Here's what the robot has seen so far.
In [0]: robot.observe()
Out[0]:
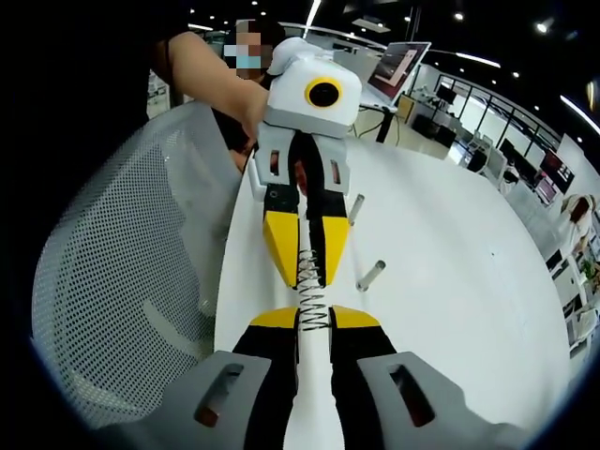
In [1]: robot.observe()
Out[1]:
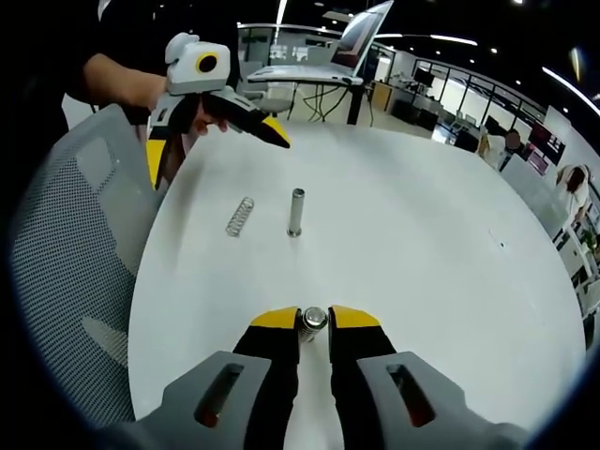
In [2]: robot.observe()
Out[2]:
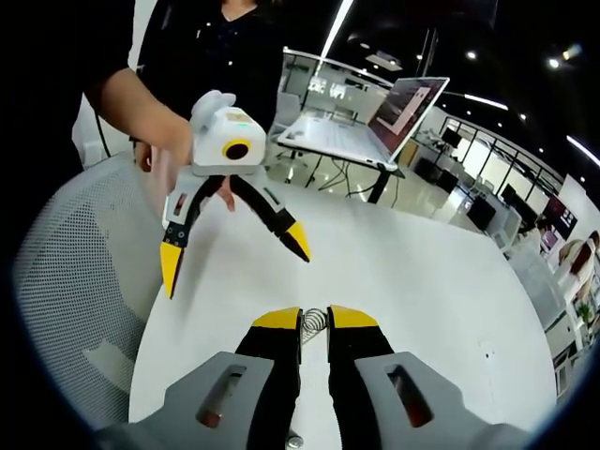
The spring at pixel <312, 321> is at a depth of 115 millimetres.
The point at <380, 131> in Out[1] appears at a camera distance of 557 millimetres.
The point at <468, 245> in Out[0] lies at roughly 347 millimetres from the camera.
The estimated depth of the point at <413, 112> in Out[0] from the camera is 3716 millimetres.
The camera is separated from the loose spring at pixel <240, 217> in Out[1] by 227 millimetres.
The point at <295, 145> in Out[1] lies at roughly 394 millimetres from the camera.
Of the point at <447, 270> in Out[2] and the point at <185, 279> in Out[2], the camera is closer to the point at <185, 279> in Out[2].
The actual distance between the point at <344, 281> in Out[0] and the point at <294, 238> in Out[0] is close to 152 millimetres.
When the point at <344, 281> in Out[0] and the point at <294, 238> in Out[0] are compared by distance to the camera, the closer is the point at <294, 238> in Out[0].
